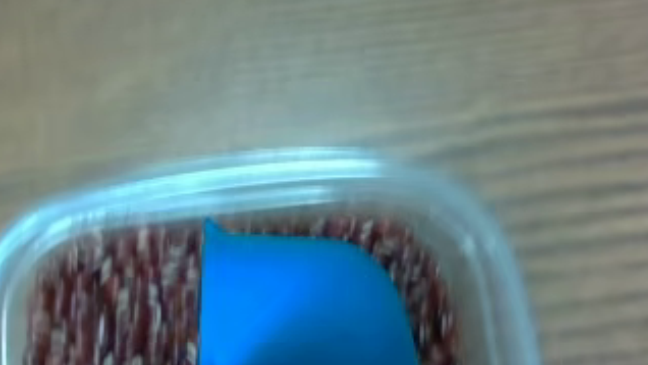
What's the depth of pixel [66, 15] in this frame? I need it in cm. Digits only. 27.4
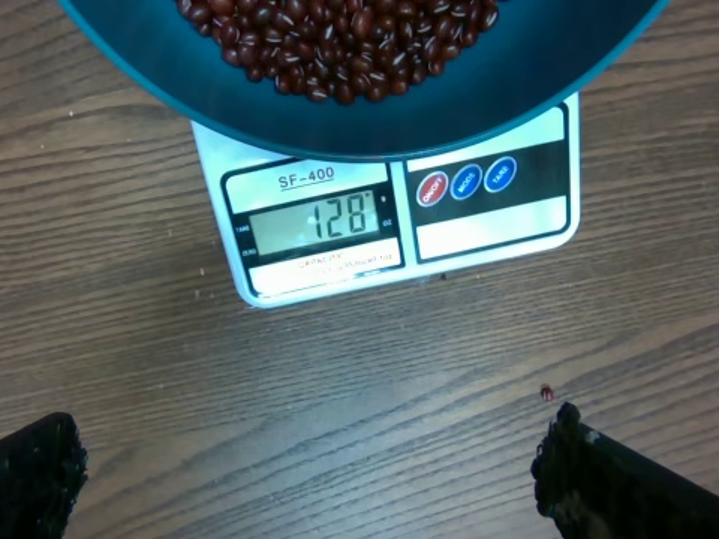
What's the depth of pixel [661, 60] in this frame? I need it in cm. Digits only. 22.3
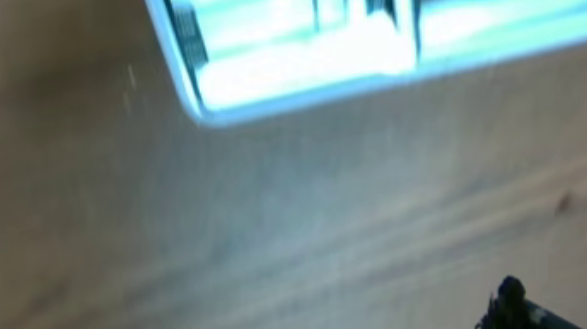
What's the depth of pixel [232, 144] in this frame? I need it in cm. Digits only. 20.8
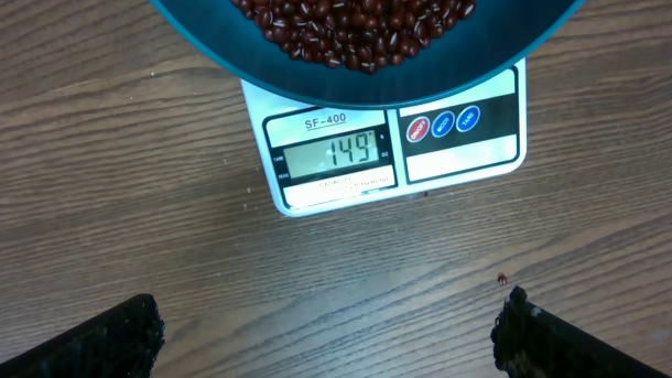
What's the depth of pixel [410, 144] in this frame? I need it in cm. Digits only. 20.6
